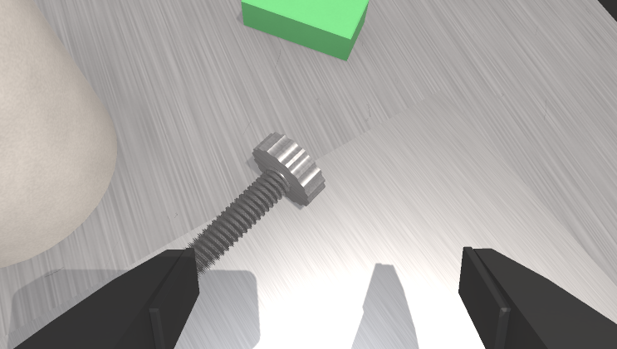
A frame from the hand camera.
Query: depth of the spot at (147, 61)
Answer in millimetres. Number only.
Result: 201
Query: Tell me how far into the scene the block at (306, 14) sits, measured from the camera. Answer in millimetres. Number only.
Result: 197
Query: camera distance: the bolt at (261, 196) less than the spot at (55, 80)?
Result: No.
